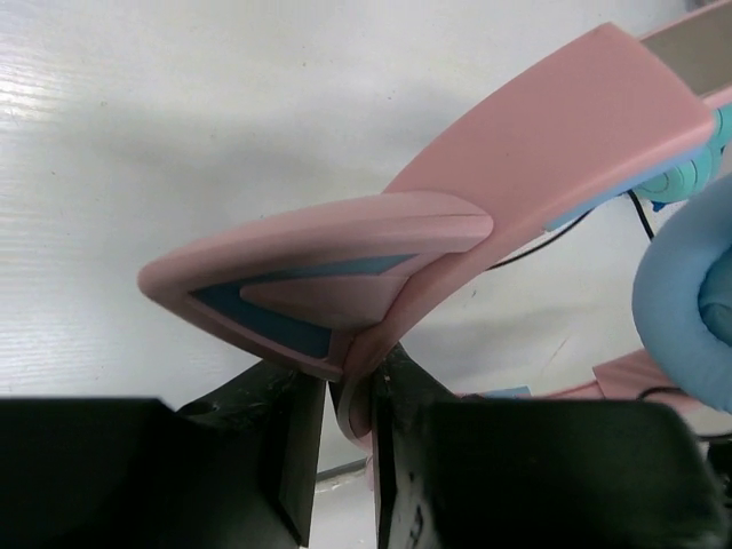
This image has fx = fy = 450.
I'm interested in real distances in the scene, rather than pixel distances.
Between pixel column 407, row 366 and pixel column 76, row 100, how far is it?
21.8 centimetres.

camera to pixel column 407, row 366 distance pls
10.1 centimetres.

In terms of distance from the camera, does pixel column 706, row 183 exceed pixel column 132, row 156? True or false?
True.

